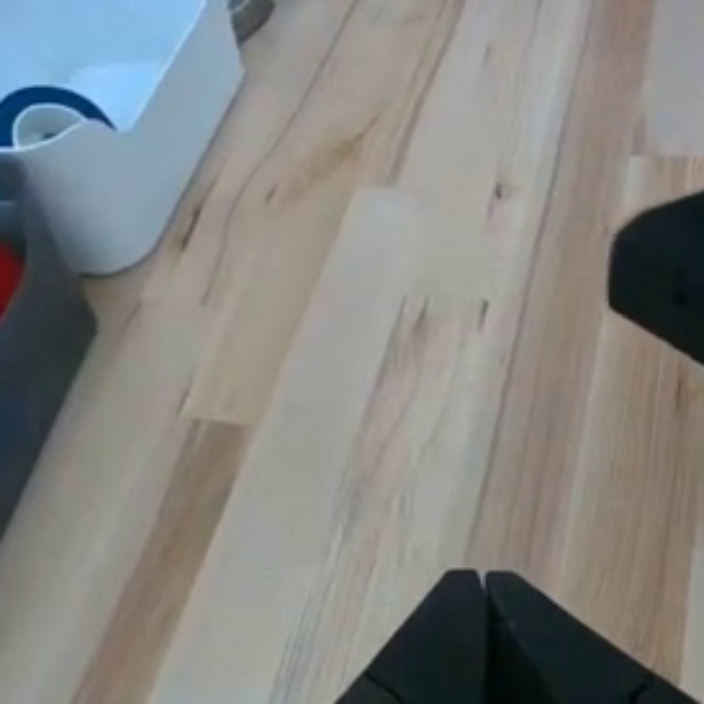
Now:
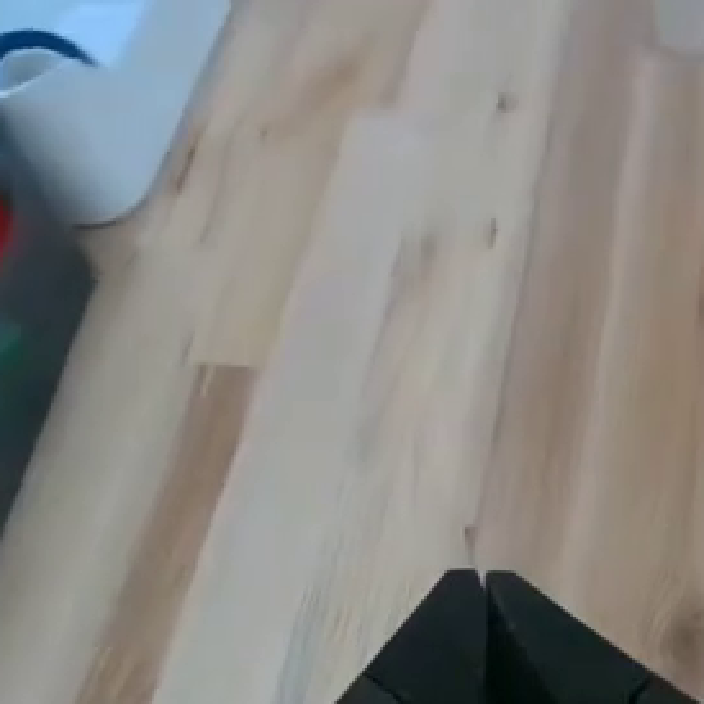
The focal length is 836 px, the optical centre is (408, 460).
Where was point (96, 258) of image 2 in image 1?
[100, 307]
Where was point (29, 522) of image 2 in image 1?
[13, 563]
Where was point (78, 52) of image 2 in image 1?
[96, 112]
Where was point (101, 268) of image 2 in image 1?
[104, 318]
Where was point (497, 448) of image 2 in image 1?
[479, 519]
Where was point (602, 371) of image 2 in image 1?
[582, 451]
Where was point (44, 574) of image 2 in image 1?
[26, 615]
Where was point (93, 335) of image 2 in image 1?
[90, 382]
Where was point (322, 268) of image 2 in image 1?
[318, 334]
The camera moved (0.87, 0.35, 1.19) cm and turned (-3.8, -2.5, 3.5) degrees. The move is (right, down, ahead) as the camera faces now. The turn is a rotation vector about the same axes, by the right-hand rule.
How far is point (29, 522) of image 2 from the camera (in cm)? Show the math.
In image 1: (13, 563)
Lens distortion: small
Without the rotation = (13, 563) rotated by (3.8, 2.5, -3.5) degrees = (64, 528)
Parallax in x = 64 - 29 = 35 px
Pixels from centre = 64 - 408 = -344 px
Depth = (focal length · move right - pixels from centre · move ahead) / parallax = (836 · 0.87 - (-344) · 1.19) / 35 = (727.32 - (-409.36)) / 35 = 1136.68 / 35 = 32.5 cm
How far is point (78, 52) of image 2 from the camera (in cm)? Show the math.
In image 1: (96, 112)
Lens distortion: small
Without the rotation = (96, 112) rotated by (3.8, 2.5, -3.5) degrees = (106, 70)
Parallax in x = 106 - 78 = 28 px
Pixels from centre = 106 - 408 = -302 px
Depth = (focal length · move right - pixels from centre · move ahead) / parallax = (836 · 0.87 - (-302) · 1.19) / 28 = (727.32 - (-359.38)) / 28 = 1086.7 / 28 = 38.8 cm
